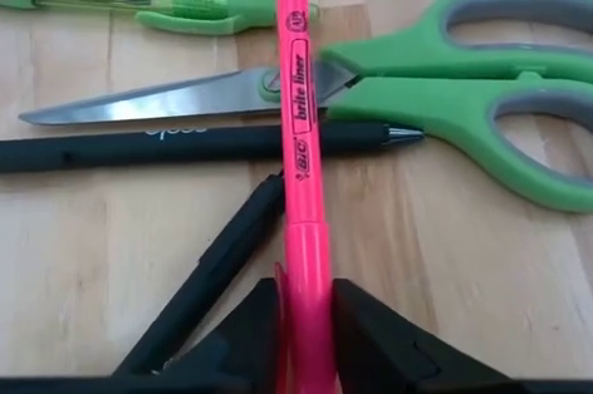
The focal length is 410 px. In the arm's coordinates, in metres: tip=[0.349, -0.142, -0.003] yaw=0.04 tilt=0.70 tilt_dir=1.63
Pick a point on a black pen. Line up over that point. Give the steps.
Black pen: at (245, 142)
Going straight down, the gripper lands at: (310, 300)
Gap right in the image ~ -0.018 m
Gap up in the image ~ 0.045 m
Image right, in the arm's axes = (cos(yaw), sin(yaw)) = (cos(0.04), sin(0.04)) = (0.999, 0.040)
Image up, in the arm's axes = (-sin(yaw), cos(yaw)) = (-0.040, 0.999)
Move = gap right * image right + gap up * image up = -0.018 * (0.999, 0.040) + 0.045 * (-0.040, 0.999) = (-0.020, 0.044) m
Goal = tip + move = (0.349, -0.142) + (-0.020, 0.044) = (0.329, -0.098) m
Distance to move = sqrt((-0.020)**2 + 0.044**2) = 0.048 m
Lined up already (within 0.02 m)? 0.048 >= 0.02, so no
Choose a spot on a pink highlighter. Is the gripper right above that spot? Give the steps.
Pink highlighter: at (295, 163)
Going straight down, the gripper lands at: (310, 300)
Gap right in the image ~ -0.004 m
Gap up in the image ~ 0.032 m
Image right, in the arm's axes = (cos(yaw), sin(yaw)) = (cos(0.04), sin(0.04)) = (0.999, 0.040)
Image up, in the arm's axes = (-sin(yaw), cos(yaw)) = (-0.040, 0.999)
Move = gap right * image right + gap up * image up = -0.004 * (0.999, 0.040) + 0.032 * (-0.040, 0.999) = (-0.005, 0.032) m
Goal = tip + move = (0.349, -0.142) + (-0.005, 0.032) = (0.344, -0.110) m
Distance to move = sqrt((-0.005)**2 + 0.032**2) = 0.032 m
Lined up (within 0.02 m)? 0.032 >= 0.02, so no
